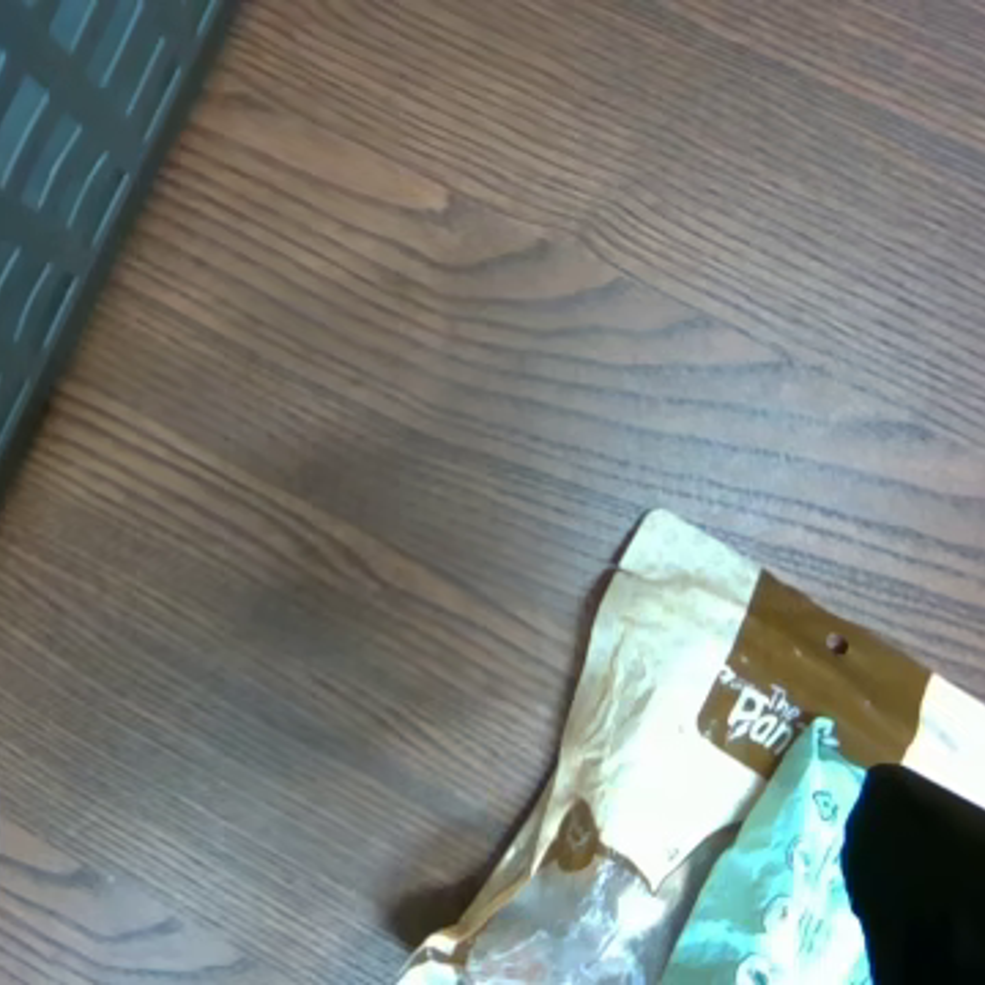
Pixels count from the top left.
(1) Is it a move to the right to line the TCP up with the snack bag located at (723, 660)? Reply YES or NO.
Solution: YES
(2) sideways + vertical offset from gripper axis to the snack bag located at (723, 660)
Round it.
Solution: The sideways and vertical offset from the gripper's axis to the snack bag located at (723, 660) is 0.10 m right and 0.10 m down.
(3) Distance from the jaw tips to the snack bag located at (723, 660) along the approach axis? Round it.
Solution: The snack bag located at (723, 660) is 0.17 m ahead.
